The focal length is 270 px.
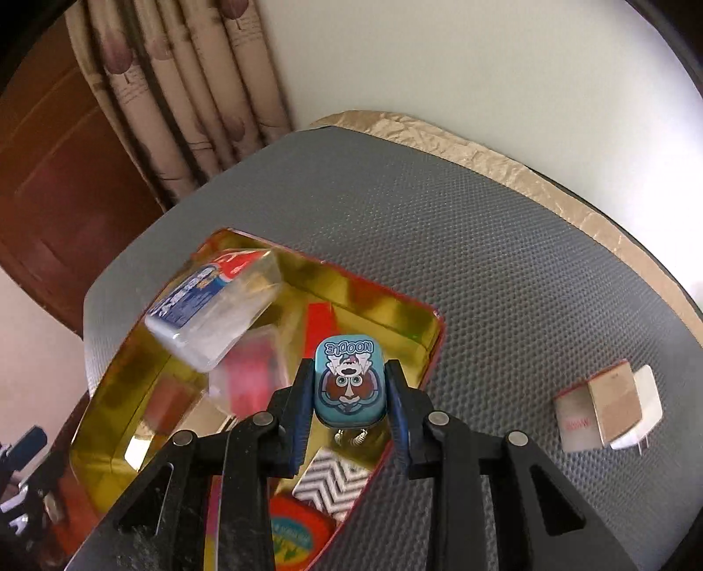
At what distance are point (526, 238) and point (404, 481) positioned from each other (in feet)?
0.833

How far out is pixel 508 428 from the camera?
0.161 meters

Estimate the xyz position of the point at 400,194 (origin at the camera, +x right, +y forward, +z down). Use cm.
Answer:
(5.5, 28.8, -11.3)

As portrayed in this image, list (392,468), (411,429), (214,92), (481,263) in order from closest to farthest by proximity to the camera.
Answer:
1. (411,429)
2. (392,468)
3. (481,263)
4. (214,92)

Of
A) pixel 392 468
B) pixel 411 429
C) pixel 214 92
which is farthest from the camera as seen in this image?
pixel 214 92

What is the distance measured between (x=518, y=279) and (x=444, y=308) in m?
0.082

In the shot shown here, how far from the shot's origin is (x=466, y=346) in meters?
0.201

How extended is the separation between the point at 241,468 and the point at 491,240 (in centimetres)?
26.9

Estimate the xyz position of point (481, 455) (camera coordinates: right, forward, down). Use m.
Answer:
(0.036, 0.060, 0.045)

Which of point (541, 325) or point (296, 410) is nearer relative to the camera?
point (296, 410)

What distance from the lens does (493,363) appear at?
0.189 meters

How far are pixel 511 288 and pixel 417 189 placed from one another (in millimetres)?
155

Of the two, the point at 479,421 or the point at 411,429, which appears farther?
the point at 479,421

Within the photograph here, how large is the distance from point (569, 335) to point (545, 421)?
83 mm

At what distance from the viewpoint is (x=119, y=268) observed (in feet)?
0.973

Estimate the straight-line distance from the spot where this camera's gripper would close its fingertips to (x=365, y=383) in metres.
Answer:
0.030

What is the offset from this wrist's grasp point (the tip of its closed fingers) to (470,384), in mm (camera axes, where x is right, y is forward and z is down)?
(89, 56, 32)

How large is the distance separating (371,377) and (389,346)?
11.3cm

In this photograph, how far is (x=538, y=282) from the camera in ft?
0.703

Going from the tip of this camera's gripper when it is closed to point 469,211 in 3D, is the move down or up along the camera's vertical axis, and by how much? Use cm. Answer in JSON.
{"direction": "up", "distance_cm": 12.5}

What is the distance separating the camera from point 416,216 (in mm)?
268

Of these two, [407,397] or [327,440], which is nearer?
[407,397]

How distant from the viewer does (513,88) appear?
8.86 inches

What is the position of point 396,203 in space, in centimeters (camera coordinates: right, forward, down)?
(4.8, 28.2, -10.0)

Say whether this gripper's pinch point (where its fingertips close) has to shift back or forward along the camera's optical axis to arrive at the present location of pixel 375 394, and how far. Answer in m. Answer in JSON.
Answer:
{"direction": "back", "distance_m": 0.033}

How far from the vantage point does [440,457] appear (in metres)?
0.061

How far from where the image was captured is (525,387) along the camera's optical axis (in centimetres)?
17.3
